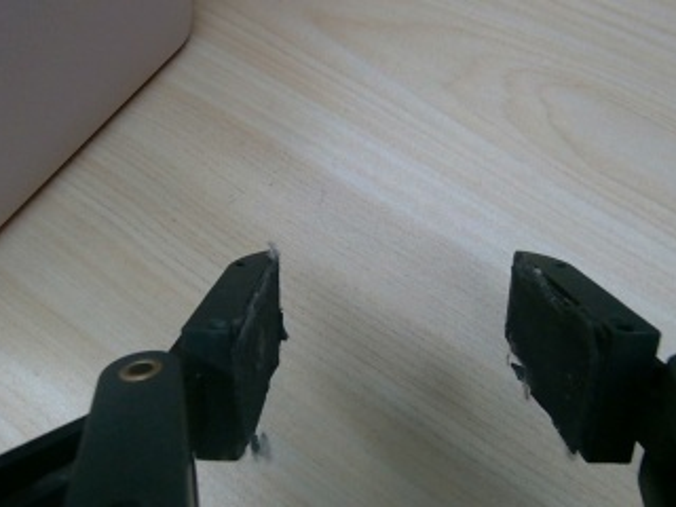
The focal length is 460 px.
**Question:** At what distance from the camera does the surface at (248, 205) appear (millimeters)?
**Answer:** 145 mm, roughly.

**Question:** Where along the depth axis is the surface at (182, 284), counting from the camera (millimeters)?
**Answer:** Depth: 136 mm.

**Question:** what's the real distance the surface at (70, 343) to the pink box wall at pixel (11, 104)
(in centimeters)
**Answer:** Roughly 7 cm in a straight line.

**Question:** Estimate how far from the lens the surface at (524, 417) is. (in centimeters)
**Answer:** Maybe 12 cm.

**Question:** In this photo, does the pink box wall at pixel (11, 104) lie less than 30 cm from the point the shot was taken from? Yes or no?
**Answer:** Yes.

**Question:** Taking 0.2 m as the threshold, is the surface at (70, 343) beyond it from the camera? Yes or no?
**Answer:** No.

